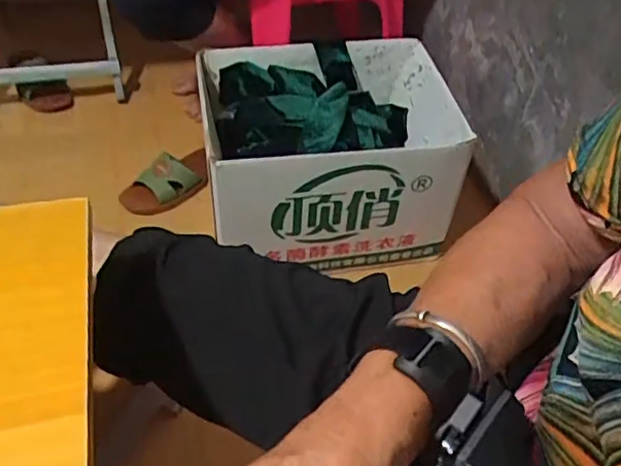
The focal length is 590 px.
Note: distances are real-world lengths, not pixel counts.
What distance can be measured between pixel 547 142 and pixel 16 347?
2.587 feet

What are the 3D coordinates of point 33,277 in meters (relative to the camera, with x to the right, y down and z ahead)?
(-0.169, 0.027, 0.373)

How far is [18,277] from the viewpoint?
0.371 meters

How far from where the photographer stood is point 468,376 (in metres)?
0.303

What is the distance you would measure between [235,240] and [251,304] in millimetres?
412

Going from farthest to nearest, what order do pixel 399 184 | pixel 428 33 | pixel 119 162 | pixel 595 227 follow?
pixel 119 162
pixel 428 33
pixel 399 184
pixel 595 227

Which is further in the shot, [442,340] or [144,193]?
[144,193]

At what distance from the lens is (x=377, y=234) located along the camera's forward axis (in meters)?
0.918

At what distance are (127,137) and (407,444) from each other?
113.6 centimetres

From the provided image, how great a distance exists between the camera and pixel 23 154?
3.701 ft

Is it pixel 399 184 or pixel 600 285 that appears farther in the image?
pixel 399 184

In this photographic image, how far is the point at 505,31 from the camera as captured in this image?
3.097ft

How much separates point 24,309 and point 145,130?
3.258ft

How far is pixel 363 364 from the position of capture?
295 millimetres

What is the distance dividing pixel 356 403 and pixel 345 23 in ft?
2.852

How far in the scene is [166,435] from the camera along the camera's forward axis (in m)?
0.767

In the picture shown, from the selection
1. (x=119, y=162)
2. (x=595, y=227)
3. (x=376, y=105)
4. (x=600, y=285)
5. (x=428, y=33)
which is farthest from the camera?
(x=119, y=162)

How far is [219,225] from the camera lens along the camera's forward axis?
0.846 m

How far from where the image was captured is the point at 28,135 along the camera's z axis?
1.139m

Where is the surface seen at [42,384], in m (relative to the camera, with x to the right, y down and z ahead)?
(-0.143, 0.081, 0.326)

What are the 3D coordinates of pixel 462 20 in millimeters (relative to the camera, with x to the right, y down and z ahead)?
(274, -381, 1046)

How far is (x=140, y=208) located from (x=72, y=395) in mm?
740

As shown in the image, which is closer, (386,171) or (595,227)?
(595,227)
